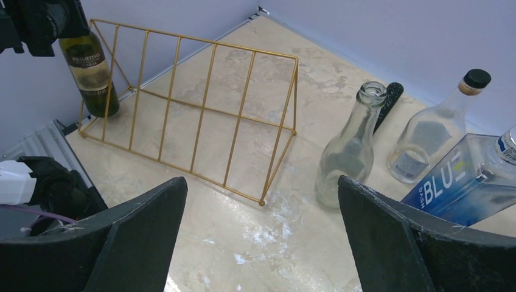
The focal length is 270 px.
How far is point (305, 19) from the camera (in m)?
0.809
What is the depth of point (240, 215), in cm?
53.3
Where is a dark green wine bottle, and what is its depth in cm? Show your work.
Location: (92, 73)
Edges: (75, 82), (108, 68)
Size in the image = √((108 − 75)² + (82 − 68)²) = 36 px
Actual size ≈ 7.2 cm
Depth = focal length × actual size / size in the image = 270 × 7.2 / 36 = 54.0 cm
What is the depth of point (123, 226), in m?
0.088
